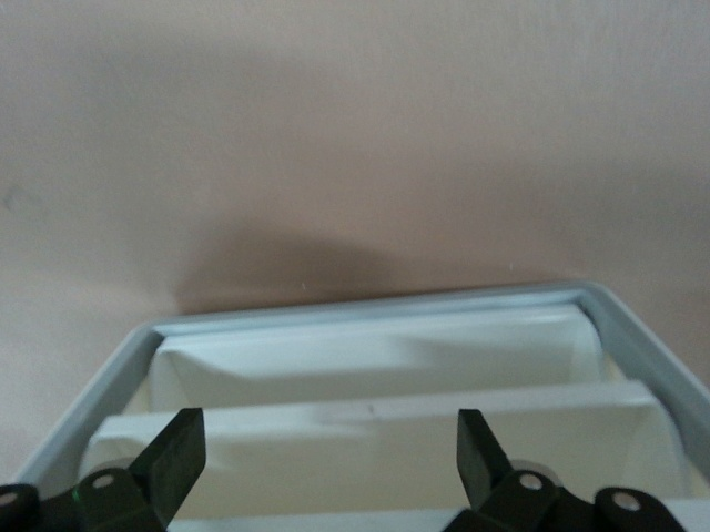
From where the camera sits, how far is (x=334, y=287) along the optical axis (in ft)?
0.863

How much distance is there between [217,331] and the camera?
0.256 meters

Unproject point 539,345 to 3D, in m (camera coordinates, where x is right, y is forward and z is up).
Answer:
(0.099, 0.235, -0.041)

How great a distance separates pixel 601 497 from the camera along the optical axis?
3.83 inches

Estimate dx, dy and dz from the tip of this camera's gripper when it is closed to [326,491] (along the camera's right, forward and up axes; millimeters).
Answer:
(-5, 38, -42)

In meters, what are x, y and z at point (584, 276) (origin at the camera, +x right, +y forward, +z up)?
(0.131, 0.248, -0.003)

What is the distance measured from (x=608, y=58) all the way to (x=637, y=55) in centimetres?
1.2

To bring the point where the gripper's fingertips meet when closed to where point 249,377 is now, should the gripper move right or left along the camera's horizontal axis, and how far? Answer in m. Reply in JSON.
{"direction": "left", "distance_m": 0.055}

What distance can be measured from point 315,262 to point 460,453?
0.142m

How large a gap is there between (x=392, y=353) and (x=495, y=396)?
0.229 feet

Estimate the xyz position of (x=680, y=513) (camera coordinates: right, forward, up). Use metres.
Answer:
(0.100, 0.133, -0.076)

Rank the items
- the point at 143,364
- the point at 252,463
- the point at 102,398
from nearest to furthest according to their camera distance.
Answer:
the point at 252,463, the point at 102,398, the point at 143,364

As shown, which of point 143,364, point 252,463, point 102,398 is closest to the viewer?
point 252,463

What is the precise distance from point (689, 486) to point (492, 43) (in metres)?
0.200

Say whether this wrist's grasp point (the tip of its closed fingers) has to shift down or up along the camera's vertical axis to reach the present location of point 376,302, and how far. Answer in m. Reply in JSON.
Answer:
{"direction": "up", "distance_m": 0.044}

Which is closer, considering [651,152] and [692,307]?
[651,152]

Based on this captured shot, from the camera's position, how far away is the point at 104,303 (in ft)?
0.922

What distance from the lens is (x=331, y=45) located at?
0.654 feet

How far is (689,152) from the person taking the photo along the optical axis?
21.1 centimetres

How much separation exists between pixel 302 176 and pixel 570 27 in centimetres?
14.4

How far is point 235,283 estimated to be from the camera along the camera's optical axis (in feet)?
0.874

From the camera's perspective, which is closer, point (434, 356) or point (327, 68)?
point (327, 68)

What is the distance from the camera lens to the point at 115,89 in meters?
0.215

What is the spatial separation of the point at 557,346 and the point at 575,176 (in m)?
0.091

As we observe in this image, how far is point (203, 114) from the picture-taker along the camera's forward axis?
0.717ft

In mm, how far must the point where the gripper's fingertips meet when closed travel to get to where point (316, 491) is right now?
58

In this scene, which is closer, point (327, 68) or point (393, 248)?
point (327, 68)
